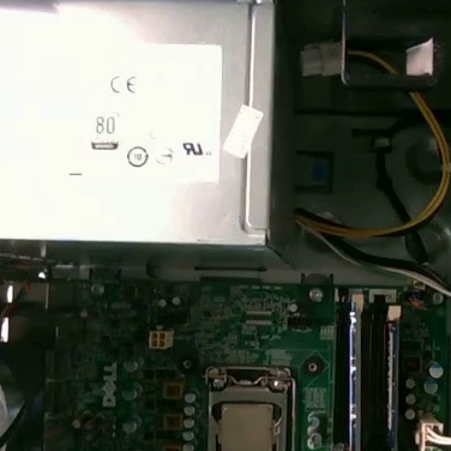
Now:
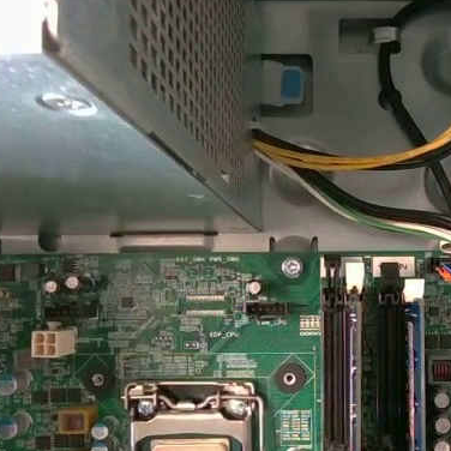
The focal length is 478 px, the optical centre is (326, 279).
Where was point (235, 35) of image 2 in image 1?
[292, 160]
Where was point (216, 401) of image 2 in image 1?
[265, 380]
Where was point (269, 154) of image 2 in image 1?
[305, 222]
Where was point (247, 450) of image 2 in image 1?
[284, 412]
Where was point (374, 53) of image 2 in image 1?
[374, 152]
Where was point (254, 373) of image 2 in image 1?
[290, 363]
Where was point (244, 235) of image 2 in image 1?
[283, 271]
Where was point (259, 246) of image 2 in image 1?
[294, 279]
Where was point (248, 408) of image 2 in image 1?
[286, 385]
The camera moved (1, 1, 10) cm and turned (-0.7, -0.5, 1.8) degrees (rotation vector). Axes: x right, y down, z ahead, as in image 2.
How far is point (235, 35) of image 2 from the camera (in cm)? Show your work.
Match in image 1: (292, 160)
Lens distortion: small
Corrected for the turn = (292, 160) rotated by (0.7, 0.5, -1.8) degrees = (292, 155)
Shift in y = 155 - 35 = 120 px
Pixels from centre = 155 - 279 = -124 px
Depth = (focal length * move down - pixels from centre * move ahead) / shift = (478 * 1 - (-124) * 10) / 120 = (478 - (-1240)) / 120 = 1718 / 120 = 14.3 cm
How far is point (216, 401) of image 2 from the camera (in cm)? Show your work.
Match in image 1: (265, 380)
Lens distortion: small
Corrected for the turn = (265, 380) rotated by (0.7, 0.5, -1.8) degrees = (272, 376)
Shift in x = 272 - 216 = 56 px
Pixels from centre = 272 - 326 = -54 px
Depth = (focal length * move right - pixels from centre * move ahead) / shift = (478 * 1 - (-54) * 10) / 56 = (478 - (-540)) / 56 = 1018 / 56 = 18.2 cm
